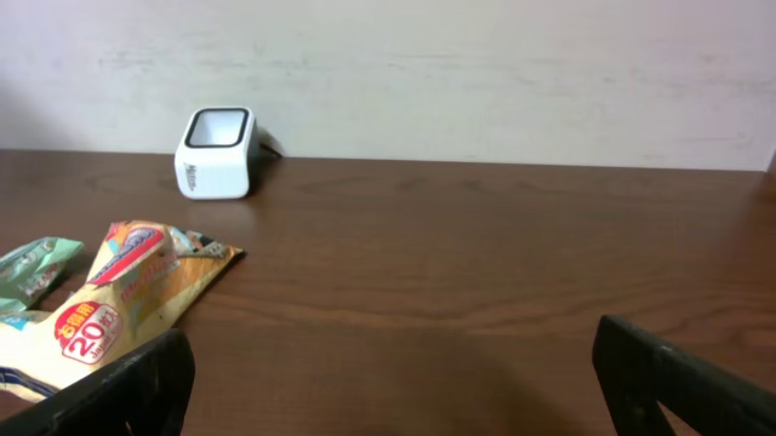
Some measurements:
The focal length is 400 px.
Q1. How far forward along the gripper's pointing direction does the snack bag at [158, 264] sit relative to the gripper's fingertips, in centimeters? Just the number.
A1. 19.1

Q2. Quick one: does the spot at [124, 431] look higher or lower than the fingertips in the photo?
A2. lower

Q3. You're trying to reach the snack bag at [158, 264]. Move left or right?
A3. left

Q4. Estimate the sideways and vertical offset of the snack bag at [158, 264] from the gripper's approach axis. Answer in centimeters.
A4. left by 17.9, down by 9.1

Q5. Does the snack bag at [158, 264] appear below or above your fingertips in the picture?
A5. above

